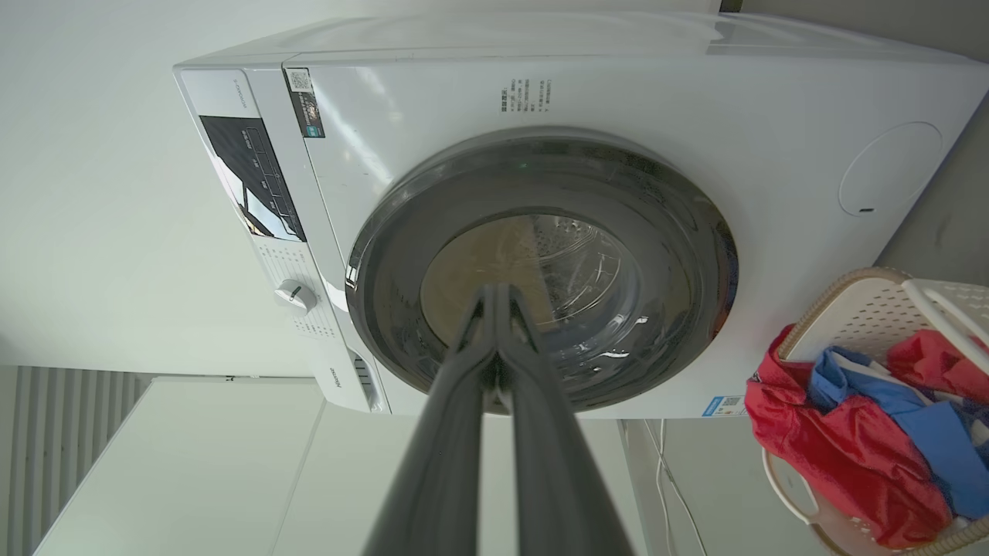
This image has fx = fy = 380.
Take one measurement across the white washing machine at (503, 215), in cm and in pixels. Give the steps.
Real size ≈ 82.4 cm
Edges: (238, 215), (905, 215)
Size in the image = 905 - 238 = 667 px
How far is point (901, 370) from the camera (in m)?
0.430
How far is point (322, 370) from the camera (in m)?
0.669
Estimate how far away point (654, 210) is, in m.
0.392
